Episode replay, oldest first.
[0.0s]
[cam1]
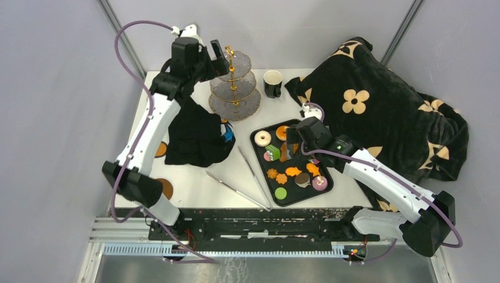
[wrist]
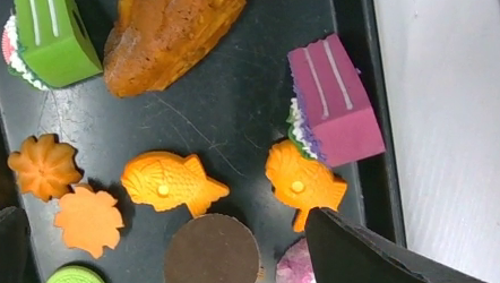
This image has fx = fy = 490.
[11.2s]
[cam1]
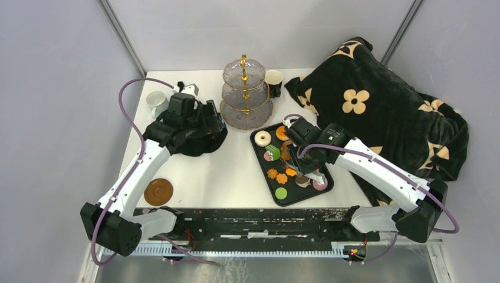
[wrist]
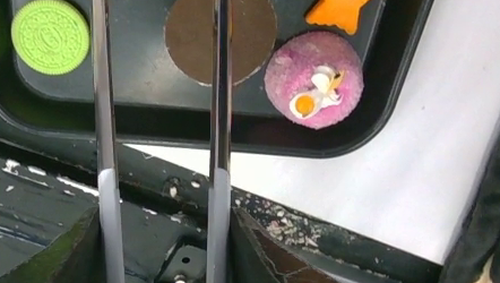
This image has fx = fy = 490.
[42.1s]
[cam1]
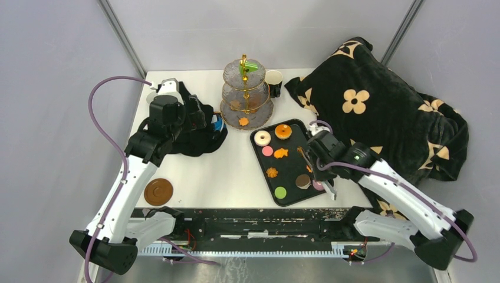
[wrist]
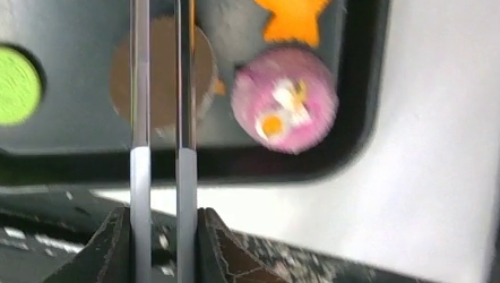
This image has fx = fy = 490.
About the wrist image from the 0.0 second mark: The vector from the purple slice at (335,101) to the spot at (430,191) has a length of ten centimetres.
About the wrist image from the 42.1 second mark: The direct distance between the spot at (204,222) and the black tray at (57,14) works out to eighteen centimetres.
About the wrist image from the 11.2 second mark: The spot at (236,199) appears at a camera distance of thirty-seven centimetres.
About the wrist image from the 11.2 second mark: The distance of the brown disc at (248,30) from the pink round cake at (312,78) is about five centimetres.
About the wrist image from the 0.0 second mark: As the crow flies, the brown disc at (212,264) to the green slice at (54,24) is fifteen centimetres.
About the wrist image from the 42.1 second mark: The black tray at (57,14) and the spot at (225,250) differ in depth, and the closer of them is the spot at (225,250).
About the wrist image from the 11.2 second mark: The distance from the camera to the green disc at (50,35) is twenty-six centimetres.
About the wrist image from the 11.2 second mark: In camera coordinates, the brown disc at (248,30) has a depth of twenty-five centimetres.
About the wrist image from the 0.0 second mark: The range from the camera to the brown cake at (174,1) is twenty-six centimetres.
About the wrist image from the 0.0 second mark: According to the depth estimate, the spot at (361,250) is eleven centimetres from the camera.
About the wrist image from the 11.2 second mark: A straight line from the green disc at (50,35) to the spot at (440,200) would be twenty-nine centimetres long.
